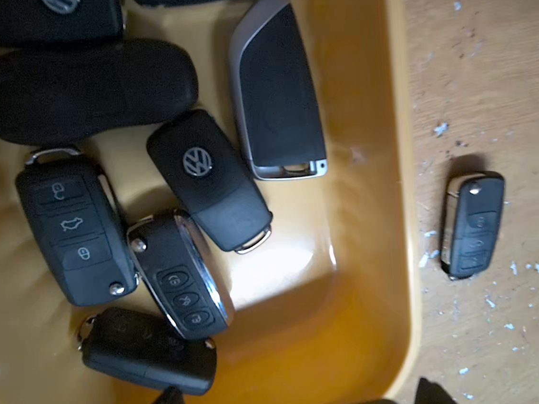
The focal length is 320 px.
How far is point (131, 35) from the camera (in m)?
0.13
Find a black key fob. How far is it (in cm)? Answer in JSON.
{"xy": [50, 98], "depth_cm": 12.1}
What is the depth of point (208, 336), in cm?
19.0
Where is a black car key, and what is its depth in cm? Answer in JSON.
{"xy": [132, 348], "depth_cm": 16.0}
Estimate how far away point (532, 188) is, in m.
0.22
